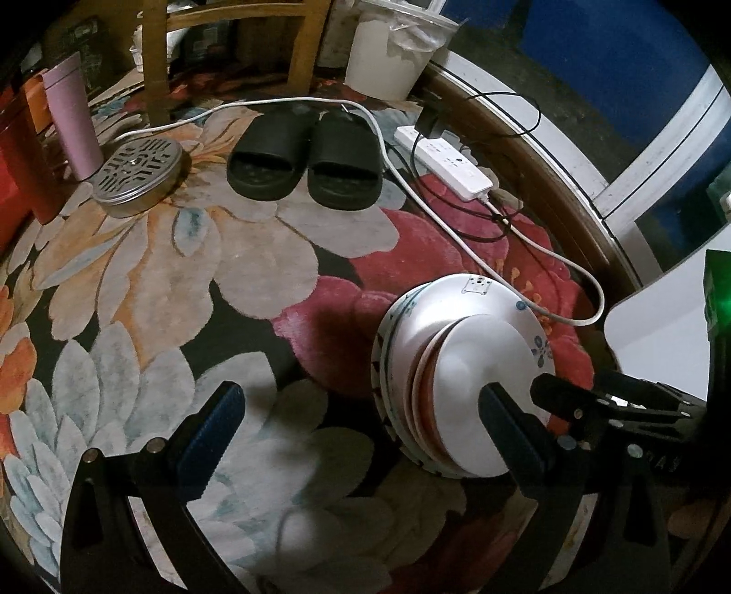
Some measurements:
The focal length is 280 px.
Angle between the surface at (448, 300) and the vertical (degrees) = 50
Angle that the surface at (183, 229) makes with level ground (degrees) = 0
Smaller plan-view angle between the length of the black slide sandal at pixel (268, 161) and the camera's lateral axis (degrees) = 89
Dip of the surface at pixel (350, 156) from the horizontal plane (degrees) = 12
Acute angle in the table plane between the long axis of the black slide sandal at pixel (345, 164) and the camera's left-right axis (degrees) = 85
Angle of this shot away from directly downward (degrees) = 31
